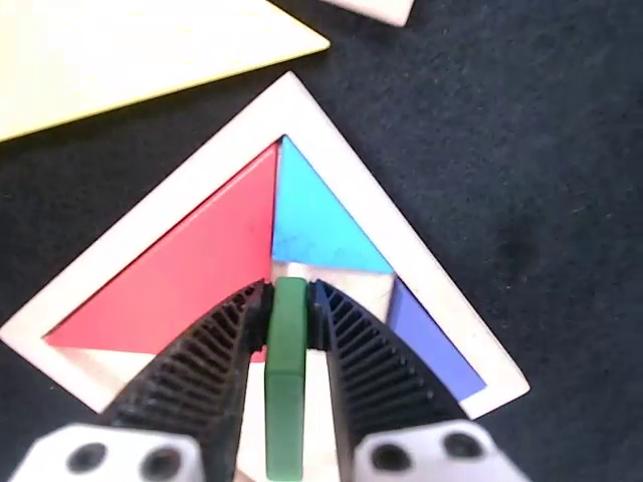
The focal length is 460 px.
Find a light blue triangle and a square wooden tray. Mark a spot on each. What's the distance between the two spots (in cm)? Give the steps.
Light blue triangle: at (316, 234), depth ≈ 13.2 cm
Square wooden tray: at (182, 180), depth ≈ 12.5 cm
Difference across the image ≈ 4.0 cm
Depth difference = 13.2 - 12.5 = 0.7 cm
Total distance = √(difference across the image² + depth difference²) = √(4.0² + 0.7²) = 4.1 cm
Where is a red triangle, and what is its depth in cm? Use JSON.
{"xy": [192, 265], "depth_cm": 13.5}
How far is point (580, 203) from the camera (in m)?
0.134
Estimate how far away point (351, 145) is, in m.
0.126
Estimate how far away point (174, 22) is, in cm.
11.1
